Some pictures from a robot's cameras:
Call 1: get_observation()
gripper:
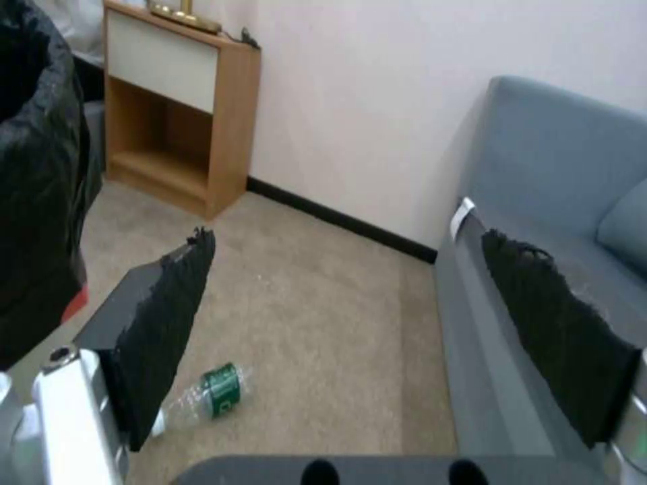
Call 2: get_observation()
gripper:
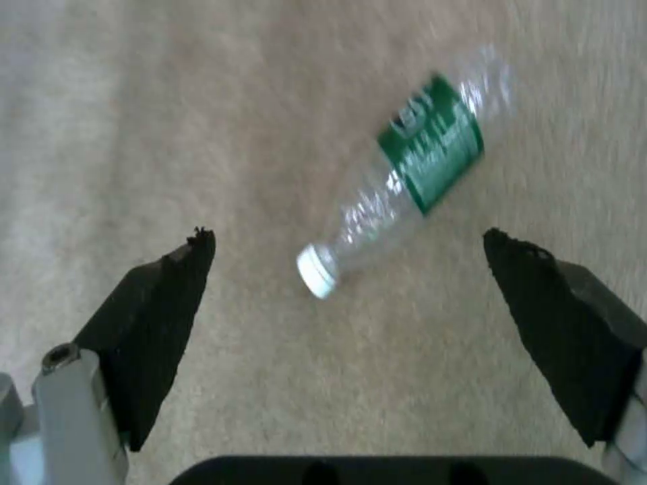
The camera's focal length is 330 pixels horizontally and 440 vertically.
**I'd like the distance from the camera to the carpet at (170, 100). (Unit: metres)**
0.350 m.

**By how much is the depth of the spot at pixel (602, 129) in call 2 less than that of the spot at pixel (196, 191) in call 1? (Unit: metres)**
0.849 m.

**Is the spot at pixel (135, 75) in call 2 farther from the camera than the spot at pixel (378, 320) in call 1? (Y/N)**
N.

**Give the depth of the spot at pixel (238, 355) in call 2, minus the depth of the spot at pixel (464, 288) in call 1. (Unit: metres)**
-0.481 m.

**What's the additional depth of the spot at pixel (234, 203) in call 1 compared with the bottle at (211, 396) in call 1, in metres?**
0.704 m.

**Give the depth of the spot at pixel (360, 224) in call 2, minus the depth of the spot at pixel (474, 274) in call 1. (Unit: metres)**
-0.468 m.

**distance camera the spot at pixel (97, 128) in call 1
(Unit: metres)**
1.099 m.

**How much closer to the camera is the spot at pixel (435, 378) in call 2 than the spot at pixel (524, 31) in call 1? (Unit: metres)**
0.791 m.

